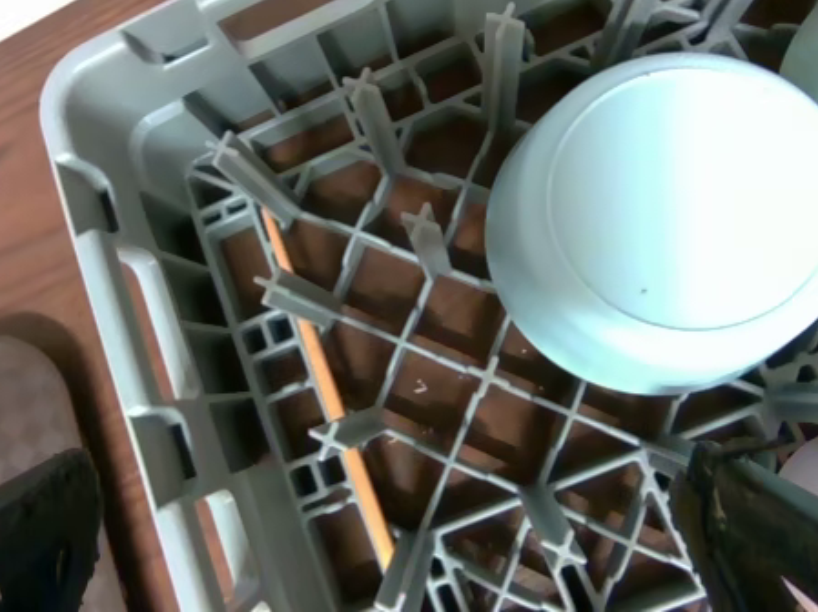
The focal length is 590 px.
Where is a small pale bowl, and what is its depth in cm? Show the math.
Position in the image: (676, 221)
Opposite edges: (565, 96), (779, 347)
Apparent span = √((779 - 565)² + (347 - 96)²) = 330 px
Actual span ≈ 9.8 cm
Depth = focal length · actual span / apparent span = 590 · 9.8 / 330 = 17.5 cm
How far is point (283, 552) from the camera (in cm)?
23.0
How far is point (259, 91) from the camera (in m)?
0.272
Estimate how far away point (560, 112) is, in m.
0.188
